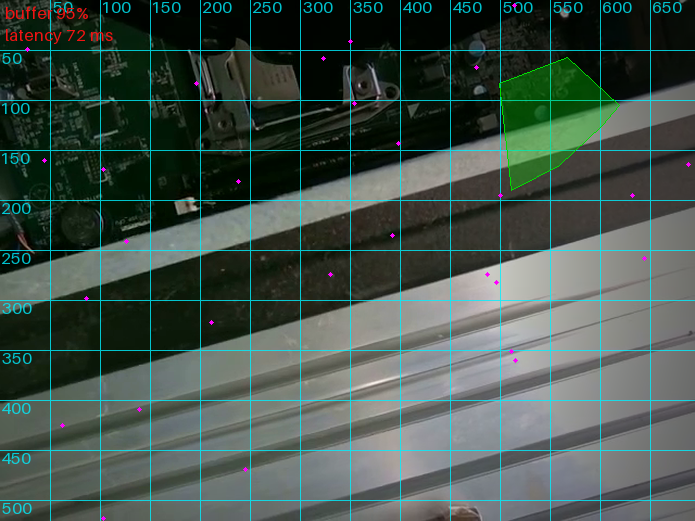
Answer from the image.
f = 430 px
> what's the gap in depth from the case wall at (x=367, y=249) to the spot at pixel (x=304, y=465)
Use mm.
174
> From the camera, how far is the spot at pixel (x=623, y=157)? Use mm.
64
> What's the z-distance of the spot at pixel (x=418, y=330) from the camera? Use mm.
239
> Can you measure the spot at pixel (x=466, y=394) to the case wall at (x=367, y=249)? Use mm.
203
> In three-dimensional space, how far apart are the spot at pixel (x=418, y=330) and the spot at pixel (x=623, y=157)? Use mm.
184
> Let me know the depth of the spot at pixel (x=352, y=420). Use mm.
238
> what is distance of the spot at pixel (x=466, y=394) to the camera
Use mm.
239
